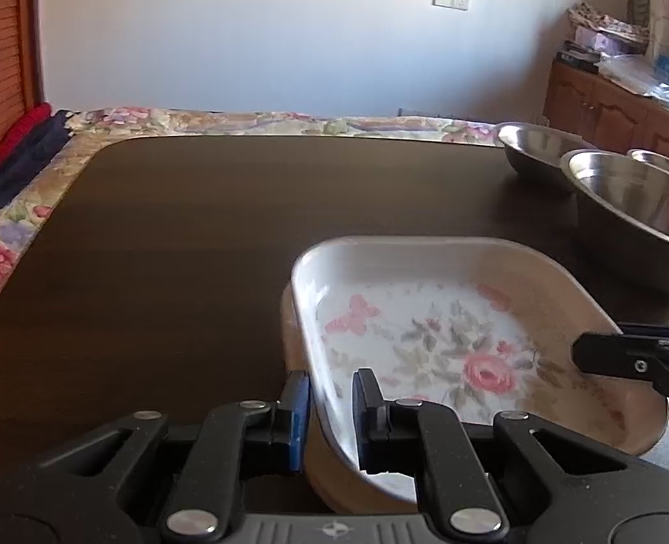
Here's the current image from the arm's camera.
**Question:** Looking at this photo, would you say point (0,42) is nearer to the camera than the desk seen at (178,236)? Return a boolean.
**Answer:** False

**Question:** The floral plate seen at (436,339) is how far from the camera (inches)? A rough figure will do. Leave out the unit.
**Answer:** 8

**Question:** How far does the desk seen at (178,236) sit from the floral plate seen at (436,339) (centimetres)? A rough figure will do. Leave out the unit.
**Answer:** 19

